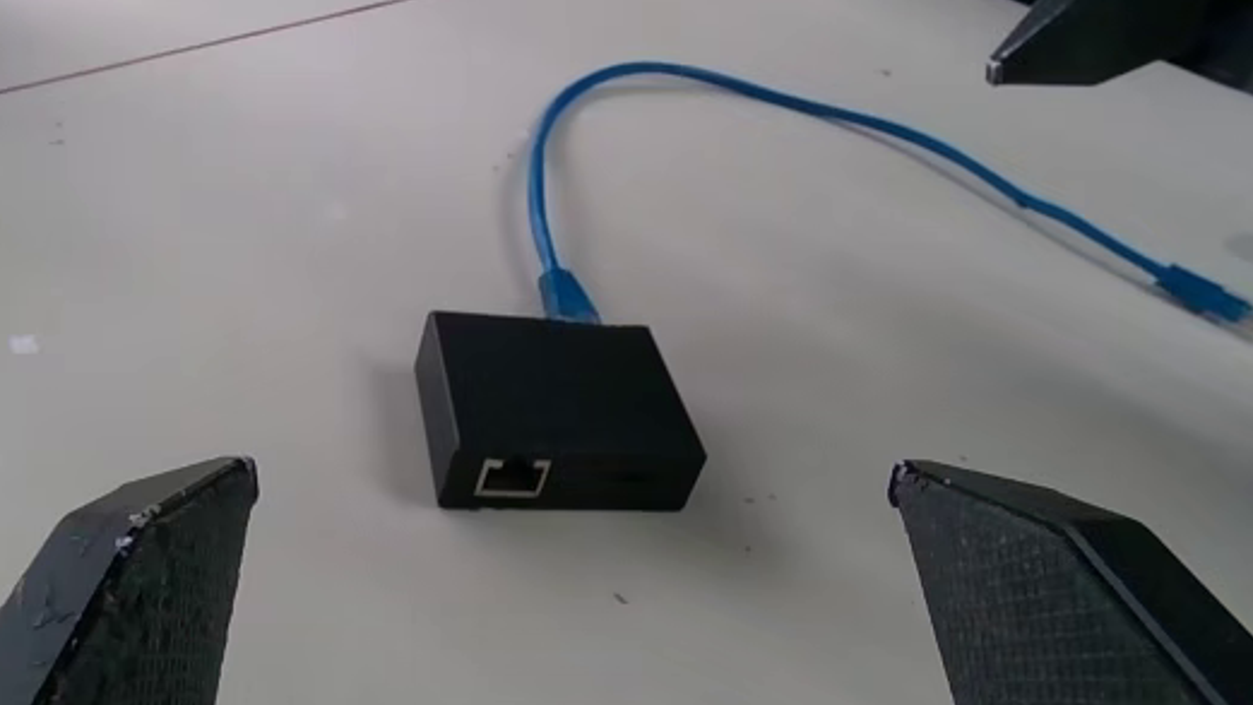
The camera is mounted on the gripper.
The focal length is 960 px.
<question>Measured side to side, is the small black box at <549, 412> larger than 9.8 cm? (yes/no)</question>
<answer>no</answer>
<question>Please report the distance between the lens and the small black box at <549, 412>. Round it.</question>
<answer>7 in</answer>
